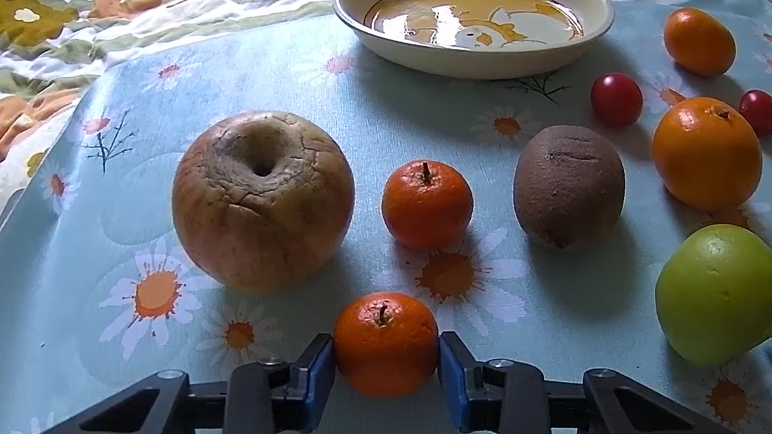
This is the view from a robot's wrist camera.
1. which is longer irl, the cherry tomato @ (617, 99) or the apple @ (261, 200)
The apple.
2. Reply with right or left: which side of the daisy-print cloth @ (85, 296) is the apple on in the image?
Right.
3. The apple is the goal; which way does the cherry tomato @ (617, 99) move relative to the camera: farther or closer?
Closer.
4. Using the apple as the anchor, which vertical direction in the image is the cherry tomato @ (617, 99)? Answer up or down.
Up.
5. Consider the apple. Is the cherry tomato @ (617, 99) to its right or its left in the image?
Right.
